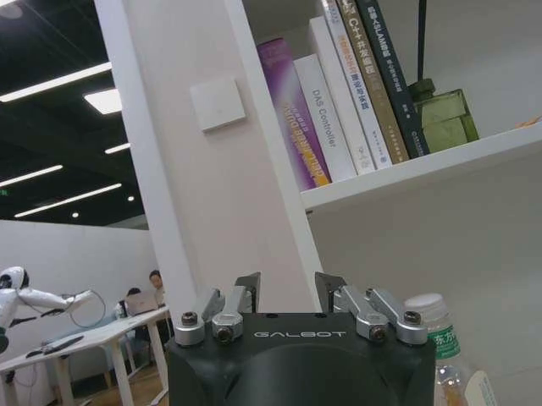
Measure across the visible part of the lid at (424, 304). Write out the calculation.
Actual size ≈ 2.9 cm
Edges: (421, 294), (431, 321)
Size in pixels = √((431 - 421)² + (321 - 294)²) = 29 px
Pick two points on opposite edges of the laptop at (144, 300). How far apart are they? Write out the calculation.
Actual size ≈ 35.9 cm
Edges: (126, 306), (155, 298)
Size in pixels = √((155 - 126)² + (306 - 298)²) = 30 px
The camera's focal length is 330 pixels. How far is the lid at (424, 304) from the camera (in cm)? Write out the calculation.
Depth = focal length × actual size / size in pixels = 330 × 2.9 / 29 = 33.0 cm
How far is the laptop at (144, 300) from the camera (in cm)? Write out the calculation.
Depth = focal length × actual size / size in pixels = 330 × 35.9 / 30 = 394.9 cm
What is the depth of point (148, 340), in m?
4.036
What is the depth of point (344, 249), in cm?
56.1
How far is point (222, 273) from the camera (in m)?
0.590
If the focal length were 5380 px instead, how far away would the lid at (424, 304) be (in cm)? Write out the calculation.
Depth = focal length × actual size / size in pixels = 5380 × 2.9 / 29 = 538.0 cm
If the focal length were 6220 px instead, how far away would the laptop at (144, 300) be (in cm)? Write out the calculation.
Depth = focal length × actual size / size in pixels = 6220 × 35.9 / 30 = 7443.3 cm
